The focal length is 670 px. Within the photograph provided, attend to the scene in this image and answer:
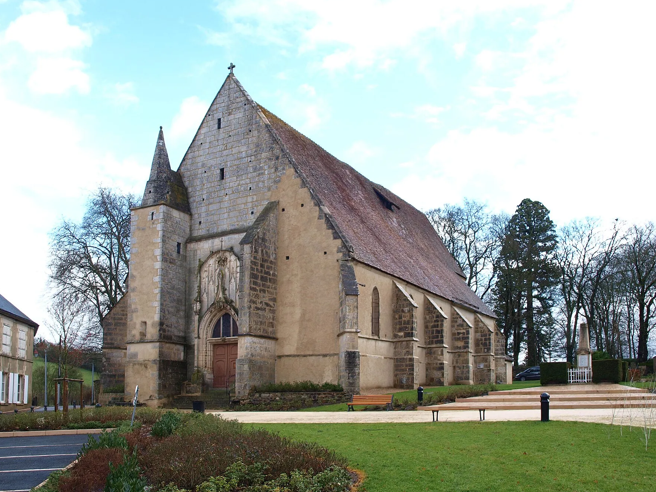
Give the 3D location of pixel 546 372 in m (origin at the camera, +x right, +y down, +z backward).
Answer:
(8.87, 5.15, -27.42)

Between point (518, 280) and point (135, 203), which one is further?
point (518, 280)

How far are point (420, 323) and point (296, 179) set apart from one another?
9558mm

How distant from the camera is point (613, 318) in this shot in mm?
53923

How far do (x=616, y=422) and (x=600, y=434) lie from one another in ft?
6.38

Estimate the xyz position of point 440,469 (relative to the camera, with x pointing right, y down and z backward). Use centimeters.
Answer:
(168, 333, -1009)

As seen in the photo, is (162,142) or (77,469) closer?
(77,469)

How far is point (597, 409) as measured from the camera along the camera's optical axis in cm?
1819

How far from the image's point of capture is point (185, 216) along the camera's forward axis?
101 feet

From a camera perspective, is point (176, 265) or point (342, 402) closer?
point (342, 402)

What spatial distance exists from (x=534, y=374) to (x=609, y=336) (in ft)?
42.9

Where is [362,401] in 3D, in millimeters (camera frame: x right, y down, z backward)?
(1119, 4999, -21737)

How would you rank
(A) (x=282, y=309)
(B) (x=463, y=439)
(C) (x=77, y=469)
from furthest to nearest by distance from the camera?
1. (A) (x=282, y=309)
2. (B) (x=463, y=439)
3. (C) (x=77, y=469)

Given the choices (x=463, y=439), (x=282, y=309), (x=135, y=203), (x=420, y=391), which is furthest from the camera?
(x=135, y=203)

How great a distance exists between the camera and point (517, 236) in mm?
55636

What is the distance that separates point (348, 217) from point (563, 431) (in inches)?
702

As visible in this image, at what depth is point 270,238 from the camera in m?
28.0

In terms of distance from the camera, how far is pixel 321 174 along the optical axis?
104ft

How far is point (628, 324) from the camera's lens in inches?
2084

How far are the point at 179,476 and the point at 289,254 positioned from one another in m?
18.6

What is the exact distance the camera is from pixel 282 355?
27.4m

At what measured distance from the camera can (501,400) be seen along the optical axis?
69.9ft

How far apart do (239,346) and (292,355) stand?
2323 mm
